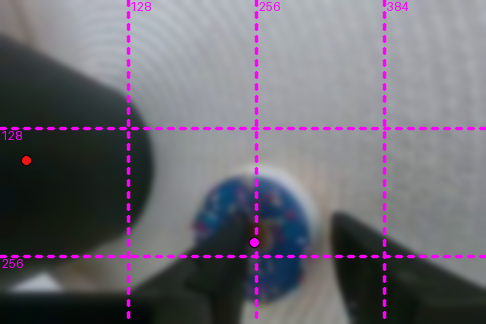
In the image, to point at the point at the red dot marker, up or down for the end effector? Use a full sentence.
For the jaws to point directly at the point at the red dot marker, the camera frame direction is up.
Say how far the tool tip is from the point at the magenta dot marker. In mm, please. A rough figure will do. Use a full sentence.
From the end effector fingertips to the point at the magenta dot marker it is 12 mm.
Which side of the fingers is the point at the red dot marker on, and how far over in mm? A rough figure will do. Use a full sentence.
The left/right gap between the gripper fingers and the point at the red dot marker measures 79 mm left.
